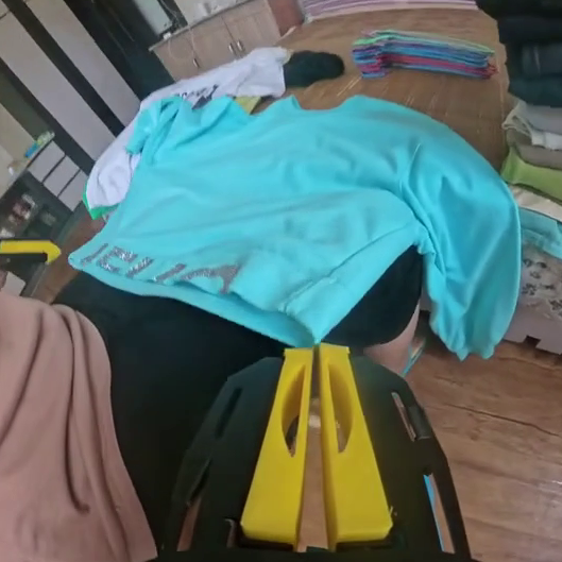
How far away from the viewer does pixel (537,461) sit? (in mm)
Approximately 539 millimeters

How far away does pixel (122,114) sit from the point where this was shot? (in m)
Approximately 3.247 meters

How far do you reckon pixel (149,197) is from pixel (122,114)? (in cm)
Approximately 368.3 centimeters

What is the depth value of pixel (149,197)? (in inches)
Approximately 24.7 inches

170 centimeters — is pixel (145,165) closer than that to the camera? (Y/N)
Y

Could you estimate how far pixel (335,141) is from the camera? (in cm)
Approximately 53.7 centimeters

